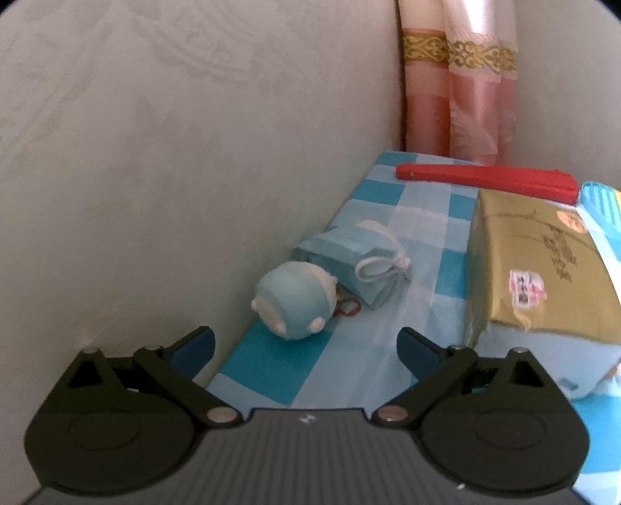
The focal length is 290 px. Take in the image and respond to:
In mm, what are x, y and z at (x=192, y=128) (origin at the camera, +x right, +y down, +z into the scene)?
(-54, -63, 119)

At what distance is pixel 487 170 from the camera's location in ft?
1.070

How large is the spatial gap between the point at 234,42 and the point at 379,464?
0.602 ft

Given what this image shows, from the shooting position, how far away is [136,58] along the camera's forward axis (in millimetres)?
79

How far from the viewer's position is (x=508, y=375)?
6.7 centimetres

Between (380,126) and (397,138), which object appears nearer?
(380,126)

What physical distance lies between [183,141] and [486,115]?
0.485 metres

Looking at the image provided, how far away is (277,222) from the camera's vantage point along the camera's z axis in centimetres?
20.8

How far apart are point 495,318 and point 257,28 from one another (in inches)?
7.95

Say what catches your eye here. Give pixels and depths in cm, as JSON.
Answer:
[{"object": "folded blue face mask", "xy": [357, 267], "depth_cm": 17.2}, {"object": "small pale-blue plush toy", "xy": [293, 305], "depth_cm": 16.1}]

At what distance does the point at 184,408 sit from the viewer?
0.063 meters

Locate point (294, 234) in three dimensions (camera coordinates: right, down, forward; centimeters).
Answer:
(-1.1, -2.1, 23.4)

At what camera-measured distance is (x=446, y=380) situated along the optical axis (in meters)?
0.072

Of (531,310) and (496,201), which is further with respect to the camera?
(496,201)

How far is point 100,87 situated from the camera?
7.1cm

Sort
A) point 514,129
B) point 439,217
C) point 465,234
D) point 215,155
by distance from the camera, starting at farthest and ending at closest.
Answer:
point 514,129 → point 439,217 → point 465,234 → point 215,155

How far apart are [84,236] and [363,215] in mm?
256

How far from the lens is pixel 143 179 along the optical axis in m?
0.104
